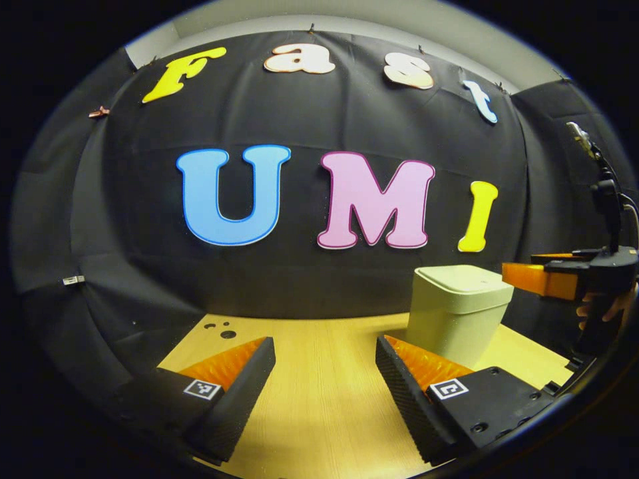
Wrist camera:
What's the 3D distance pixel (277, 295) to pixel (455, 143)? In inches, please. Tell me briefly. Somewhere around 34 in.
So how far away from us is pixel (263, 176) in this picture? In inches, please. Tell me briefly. Pixel (263, 176) sits about 21 in away.
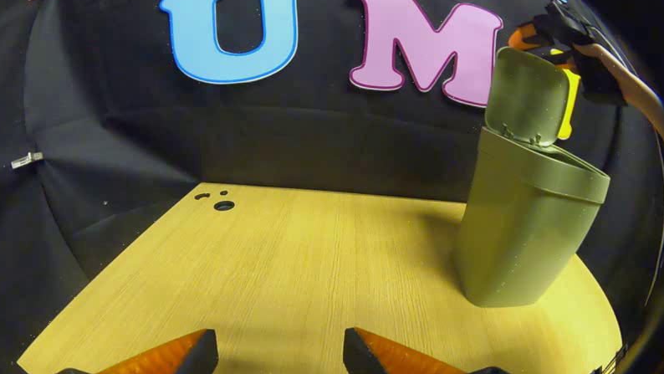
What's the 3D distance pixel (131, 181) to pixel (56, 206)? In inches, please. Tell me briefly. Somewhere around 10 in.
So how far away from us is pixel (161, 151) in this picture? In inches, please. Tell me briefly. Pixel (161, 151) sits about 24 in away.
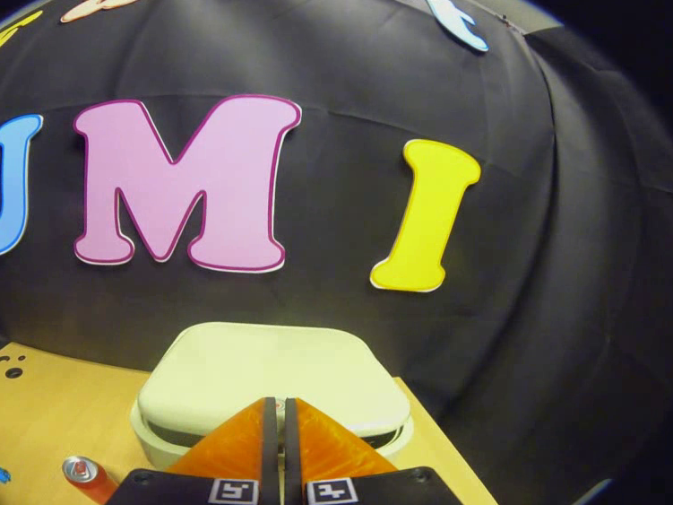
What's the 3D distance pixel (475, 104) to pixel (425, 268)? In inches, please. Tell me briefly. Somewhere around 15 in.
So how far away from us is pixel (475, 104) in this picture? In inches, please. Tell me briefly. Pixel (475, 104) sits about 17 in away.
